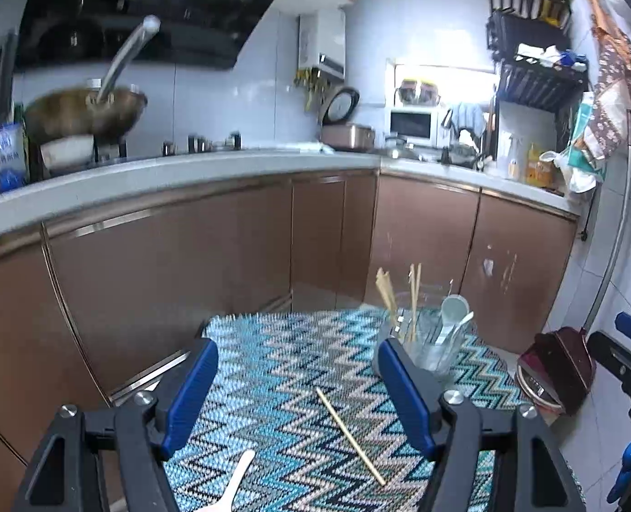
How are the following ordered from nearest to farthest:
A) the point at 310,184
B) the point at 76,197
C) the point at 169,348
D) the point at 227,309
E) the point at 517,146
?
the point at 76,197 → the point at 169,348 → the point at 227,309 → the point at 310,184 → the point at 517,146

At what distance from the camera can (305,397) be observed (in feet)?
1.312

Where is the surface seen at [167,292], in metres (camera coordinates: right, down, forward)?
(-0.270, 0.065, 0.461)

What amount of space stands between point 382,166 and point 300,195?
0.572 meters

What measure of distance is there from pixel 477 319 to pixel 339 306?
642 mm

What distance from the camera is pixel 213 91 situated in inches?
39.07

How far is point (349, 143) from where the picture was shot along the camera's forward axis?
1490 mm

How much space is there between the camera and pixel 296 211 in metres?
0.744

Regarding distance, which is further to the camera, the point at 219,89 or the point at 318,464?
the point at 219,89

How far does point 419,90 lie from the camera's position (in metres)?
1.395

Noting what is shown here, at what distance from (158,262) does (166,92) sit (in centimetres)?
79.7

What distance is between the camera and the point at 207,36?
0.742 meters

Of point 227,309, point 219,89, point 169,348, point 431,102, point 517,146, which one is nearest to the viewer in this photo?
point 169,348

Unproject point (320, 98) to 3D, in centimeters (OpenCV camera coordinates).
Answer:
(4.5, -98.0, 154.9)

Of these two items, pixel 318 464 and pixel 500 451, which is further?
pixel 318 464

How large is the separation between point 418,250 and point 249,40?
1.283 metres

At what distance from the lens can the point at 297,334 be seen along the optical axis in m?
0.549

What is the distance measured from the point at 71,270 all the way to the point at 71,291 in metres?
0.032

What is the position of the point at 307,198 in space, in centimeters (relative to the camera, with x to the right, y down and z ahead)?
(-2.2, -16.2, 77.4)

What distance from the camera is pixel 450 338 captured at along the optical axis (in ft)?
1.281

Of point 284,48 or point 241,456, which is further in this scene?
point 284,48

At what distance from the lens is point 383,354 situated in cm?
11.6

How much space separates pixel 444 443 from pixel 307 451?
32.2 centimetres
